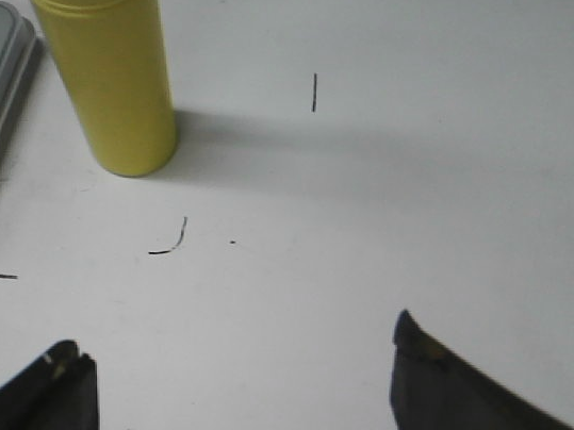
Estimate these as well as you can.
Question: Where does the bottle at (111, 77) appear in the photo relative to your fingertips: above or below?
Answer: Above.

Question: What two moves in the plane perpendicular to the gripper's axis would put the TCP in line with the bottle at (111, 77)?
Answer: 6.8 centimeters to the left and 4.9 centimeters up.

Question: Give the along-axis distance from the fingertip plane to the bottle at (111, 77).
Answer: About 19.4 centimeters.

